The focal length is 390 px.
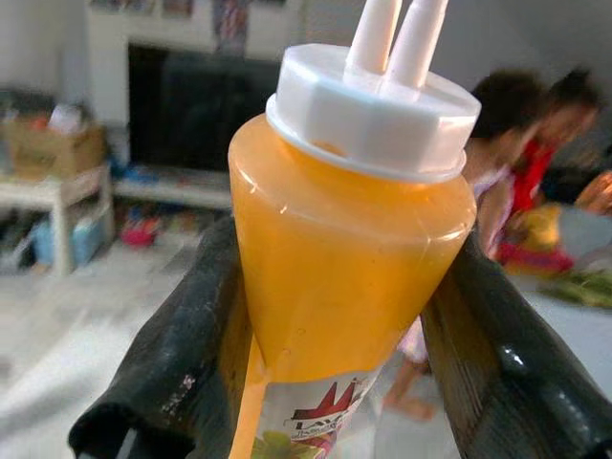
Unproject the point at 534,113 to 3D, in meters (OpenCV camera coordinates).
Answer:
(0.561, -0.273, 0.950)

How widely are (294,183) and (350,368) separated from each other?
0.05 meters

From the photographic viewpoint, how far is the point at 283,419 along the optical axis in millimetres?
97

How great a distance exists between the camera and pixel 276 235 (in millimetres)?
60

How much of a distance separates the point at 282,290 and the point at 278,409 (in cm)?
4.5

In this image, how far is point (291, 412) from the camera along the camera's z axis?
9.5 centimetres

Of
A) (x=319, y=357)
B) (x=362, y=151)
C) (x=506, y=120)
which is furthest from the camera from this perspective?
(x=506, y=120)

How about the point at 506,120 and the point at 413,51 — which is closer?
the point at 413,51

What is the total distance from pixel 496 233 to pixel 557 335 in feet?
3.63

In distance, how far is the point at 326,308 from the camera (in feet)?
0.22

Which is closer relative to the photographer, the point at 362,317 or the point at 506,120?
the point at 362,317

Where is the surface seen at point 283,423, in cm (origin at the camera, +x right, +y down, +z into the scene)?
(-0.6, 5.0, 9.8)

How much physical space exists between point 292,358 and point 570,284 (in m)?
1.17

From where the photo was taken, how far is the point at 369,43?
0.06 meters

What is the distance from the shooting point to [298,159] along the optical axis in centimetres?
6.1

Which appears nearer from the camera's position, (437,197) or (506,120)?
(437,197)

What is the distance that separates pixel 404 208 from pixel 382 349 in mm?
36

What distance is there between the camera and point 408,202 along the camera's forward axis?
0.203ft

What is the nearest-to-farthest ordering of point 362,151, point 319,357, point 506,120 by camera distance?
point 362,151 → point 319,357 → point 506,120

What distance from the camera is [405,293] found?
6.8 centimetres

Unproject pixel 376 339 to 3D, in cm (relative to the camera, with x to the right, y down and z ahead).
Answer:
(1.4, 2.3, 7.8)

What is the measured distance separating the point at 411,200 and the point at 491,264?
0.03m

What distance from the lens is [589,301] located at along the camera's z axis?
94.8 centimetres
